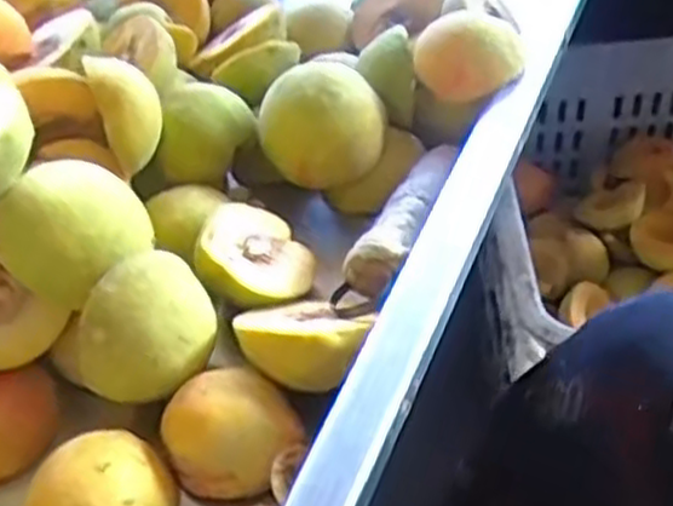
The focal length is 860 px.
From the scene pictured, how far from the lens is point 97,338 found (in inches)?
13.47

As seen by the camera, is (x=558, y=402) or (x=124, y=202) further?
(x=124, y=202)

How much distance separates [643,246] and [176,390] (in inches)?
19.88

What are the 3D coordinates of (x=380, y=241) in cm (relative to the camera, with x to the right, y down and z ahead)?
(1.9, -0.5, 37.6)

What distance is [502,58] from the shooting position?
44.2 cm

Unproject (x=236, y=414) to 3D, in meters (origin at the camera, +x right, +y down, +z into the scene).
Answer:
(-0.039, 0.063, 0.337)

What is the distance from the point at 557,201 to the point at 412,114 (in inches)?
18.23

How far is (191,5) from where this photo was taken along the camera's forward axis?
0.56 metres

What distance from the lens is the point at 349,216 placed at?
0.46 m

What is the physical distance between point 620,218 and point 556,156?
4.46 inches

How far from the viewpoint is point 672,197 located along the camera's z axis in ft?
2.54

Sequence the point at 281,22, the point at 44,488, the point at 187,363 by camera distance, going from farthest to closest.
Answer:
the point at 281,22
the point at 187,363
the point at 44,488

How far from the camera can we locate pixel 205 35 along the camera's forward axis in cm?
56.0

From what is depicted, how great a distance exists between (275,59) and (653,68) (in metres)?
0.45

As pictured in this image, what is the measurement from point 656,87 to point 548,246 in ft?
0.61

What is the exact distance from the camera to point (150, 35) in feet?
1.50

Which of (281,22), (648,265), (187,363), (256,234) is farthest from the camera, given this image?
(648,265)

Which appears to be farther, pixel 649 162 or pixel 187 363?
pixel 649 162

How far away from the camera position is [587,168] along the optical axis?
86.6cm

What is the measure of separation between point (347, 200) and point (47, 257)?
0.16 meters

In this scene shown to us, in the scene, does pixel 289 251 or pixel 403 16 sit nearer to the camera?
pixel 289 251

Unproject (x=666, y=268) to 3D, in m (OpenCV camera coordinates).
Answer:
(0.278, 0.013, 0.734)

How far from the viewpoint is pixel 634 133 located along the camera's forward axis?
835 mm
